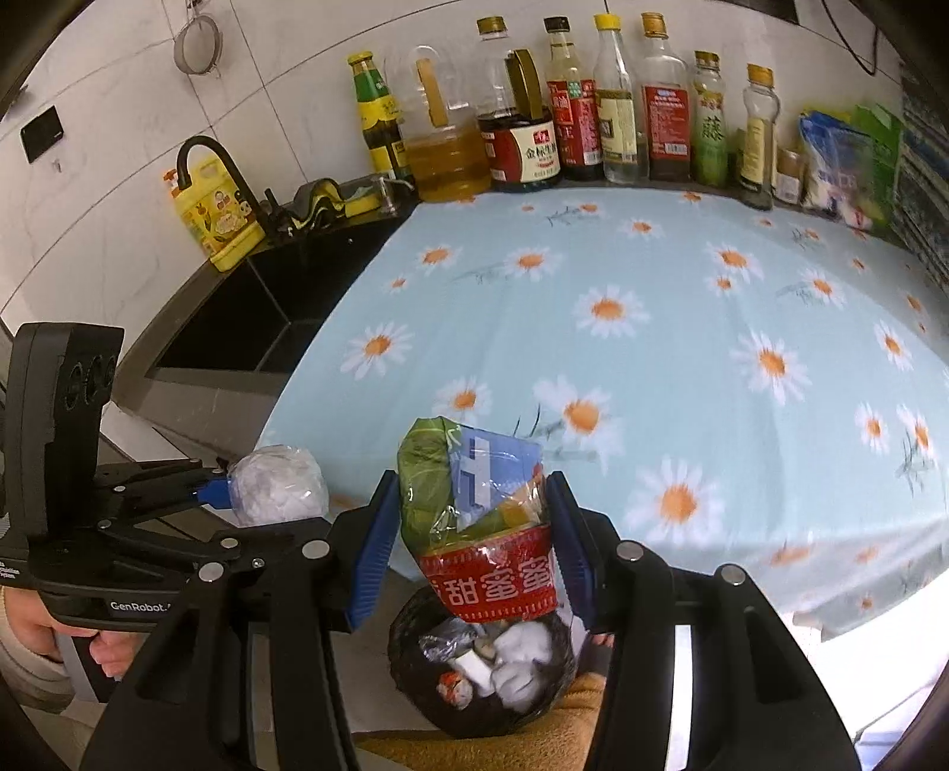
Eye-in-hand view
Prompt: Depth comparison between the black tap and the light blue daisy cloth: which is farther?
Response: the black tap

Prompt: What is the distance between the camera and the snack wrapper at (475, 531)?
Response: about 100mm

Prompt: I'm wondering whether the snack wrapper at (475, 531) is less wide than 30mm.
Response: nope

